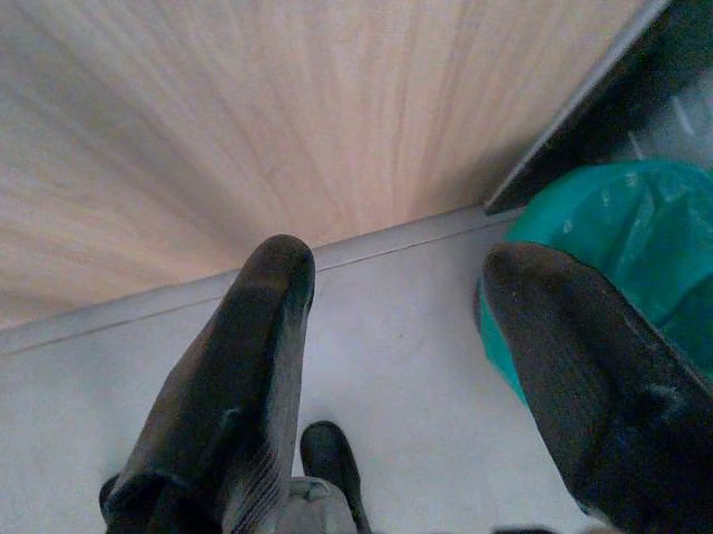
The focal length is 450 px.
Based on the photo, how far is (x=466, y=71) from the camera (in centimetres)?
29.8

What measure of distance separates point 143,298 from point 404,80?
0.547 metres

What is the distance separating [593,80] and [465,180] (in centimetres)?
18.8

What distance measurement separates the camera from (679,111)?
1.497 feet

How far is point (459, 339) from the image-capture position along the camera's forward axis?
2.145ft

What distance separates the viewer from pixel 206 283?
67.3cm

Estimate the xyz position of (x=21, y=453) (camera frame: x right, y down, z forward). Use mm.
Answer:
(-475, 273, 630)

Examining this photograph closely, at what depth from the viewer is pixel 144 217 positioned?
0.390 meters

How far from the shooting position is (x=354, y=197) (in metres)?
0.474

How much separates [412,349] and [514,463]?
21.1 centimetres

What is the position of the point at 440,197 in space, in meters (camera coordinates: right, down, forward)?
(0.108, -0.082, 0.561)

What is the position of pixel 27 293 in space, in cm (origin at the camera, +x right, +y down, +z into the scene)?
(-39.5, 3.7, 53.1)

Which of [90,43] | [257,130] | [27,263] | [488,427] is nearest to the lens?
[90,43]

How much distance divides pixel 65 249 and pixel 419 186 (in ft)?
1.196

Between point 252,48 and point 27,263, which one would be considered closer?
point 252,48

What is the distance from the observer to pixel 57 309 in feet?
2.099

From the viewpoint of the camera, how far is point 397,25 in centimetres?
23.8

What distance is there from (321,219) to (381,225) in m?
0.125

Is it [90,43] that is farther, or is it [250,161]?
[250,161]

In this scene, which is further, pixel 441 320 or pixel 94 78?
pixel 441 320

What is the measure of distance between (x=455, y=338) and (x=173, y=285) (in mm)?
427

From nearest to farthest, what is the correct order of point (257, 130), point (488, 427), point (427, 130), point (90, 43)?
point (90, 43), point (257, 130), point (427, 130), point (488, 427)

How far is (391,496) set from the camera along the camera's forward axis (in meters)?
0.614
